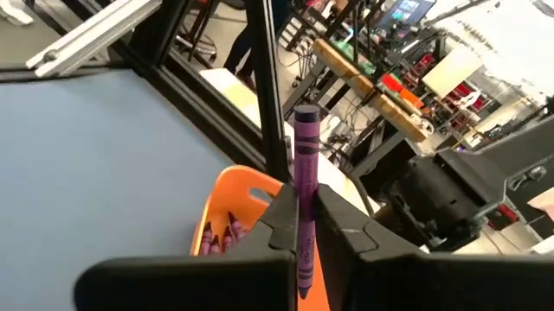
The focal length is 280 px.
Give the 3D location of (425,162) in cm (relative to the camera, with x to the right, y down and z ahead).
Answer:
(14.8, 0.9, 28.1)

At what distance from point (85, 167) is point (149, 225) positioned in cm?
6.9

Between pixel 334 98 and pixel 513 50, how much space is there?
209.5 centimetres

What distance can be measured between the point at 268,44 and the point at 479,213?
26.9 centimetres

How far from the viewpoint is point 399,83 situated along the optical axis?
168.9 centimetres

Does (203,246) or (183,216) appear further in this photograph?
(183,216)

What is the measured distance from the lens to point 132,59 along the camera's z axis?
1.143 feet

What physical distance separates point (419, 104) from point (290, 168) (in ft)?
5.296

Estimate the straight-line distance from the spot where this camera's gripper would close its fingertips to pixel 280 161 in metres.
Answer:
0.219

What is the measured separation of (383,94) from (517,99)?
2.634m

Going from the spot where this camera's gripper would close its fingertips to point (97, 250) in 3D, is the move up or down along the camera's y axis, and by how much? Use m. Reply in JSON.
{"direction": "down", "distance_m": 0.046}

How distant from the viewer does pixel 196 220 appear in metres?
0.251

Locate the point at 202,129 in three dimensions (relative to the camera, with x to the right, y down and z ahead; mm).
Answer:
(-91, -31, 351)

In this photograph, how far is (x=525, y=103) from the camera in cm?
301.7

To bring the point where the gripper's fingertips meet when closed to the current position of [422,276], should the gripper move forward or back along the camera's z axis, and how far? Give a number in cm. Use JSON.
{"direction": "back", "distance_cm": 7.1}

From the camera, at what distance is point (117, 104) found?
294mm

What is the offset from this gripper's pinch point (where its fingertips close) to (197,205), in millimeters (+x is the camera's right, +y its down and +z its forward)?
(-84, 29, 154)

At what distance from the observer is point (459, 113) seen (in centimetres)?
333.1

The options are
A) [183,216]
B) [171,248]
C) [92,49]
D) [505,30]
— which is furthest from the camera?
[505,30]

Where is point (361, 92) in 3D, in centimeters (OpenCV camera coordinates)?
(45.9, -33.0, 153.0)

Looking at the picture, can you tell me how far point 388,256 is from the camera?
0.058m

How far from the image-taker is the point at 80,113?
25.8cm

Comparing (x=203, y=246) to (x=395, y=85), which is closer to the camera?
(x=203, y=246)

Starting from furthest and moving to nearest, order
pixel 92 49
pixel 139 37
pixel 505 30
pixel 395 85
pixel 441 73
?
1. pixel 505 30
2. pixel 395 85
3. pixel 441 73
4. pixel 139 37
5. pixel 92 49

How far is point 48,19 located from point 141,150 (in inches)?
8.91

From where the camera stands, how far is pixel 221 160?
1.096 feet

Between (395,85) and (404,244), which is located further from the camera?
(395,85)
